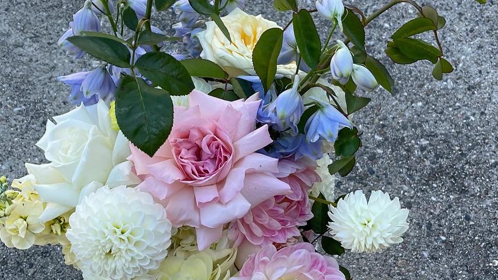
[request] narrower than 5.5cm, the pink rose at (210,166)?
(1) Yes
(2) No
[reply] 2
